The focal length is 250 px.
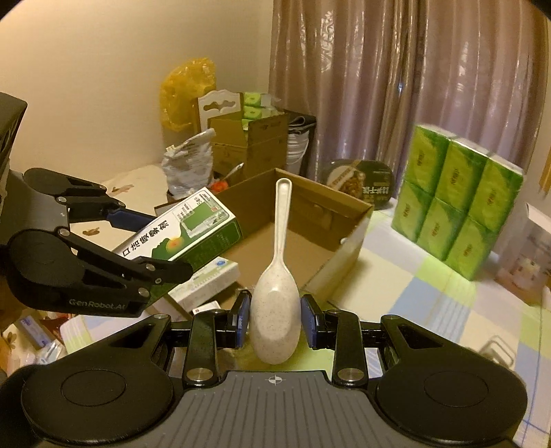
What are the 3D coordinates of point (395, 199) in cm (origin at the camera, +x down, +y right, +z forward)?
(-10.1, 32.4, 62.7)

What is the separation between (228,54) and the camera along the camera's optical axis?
4.274 feet

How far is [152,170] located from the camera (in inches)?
51.25

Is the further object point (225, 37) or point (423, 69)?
point (225, 37)

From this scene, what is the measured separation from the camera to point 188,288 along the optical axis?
303 mm

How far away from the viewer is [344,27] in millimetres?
1070

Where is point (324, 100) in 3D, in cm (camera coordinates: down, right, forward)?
(-82.5, 30.6, 136.9)

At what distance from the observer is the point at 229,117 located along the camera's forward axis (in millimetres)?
1186

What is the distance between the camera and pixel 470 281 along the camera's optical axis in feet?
1.316

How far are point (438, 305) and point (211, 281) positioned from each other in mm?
362

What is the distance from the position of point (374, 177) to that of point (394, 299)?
290 mm

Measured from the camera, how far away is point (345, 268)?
373 mm

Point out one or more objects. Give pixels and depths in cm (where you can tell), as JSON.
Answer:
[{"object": "speckled beige spoon", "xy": [276, 307], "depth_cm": 12.1}, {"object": "medicine box", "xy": [186, 238]}, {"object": "cardboard box", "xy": [348, 241], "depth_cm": 30.7}]

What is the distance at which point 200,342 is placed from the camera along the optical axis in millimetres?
73

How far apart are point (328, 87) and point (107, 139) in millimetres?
1277

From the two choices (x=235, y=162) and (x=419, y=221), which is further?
(x=235, y=162)

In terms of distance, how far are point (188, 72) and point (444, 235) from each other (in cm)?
133.9

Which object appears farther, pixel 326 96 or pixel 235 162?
pixel 326 96
